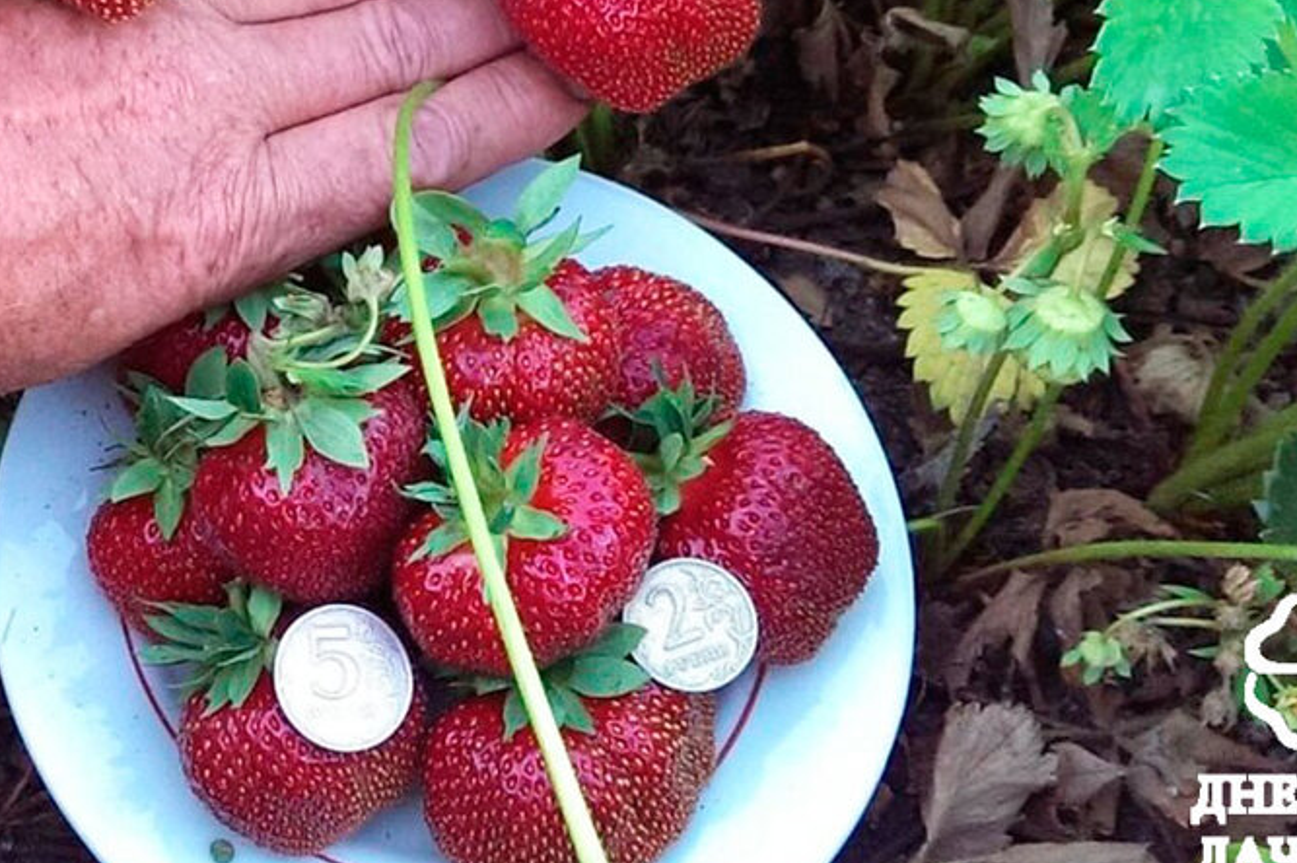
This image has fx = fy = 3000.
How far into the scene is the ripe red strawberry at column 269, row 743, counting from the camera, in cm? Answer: roughly 52.0 centimetres
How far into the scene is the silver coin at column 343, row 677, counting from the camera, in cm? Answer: roughly 52.9 centimetres
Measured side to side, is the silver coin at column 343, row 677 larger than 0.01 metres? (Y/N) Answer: Y
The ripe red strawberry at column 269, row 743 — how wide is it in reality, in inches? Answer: roughly 1.7 inches
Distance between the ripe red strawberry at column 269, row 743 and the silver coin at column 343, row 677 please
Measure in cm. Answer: roughly 1.8 centimetres
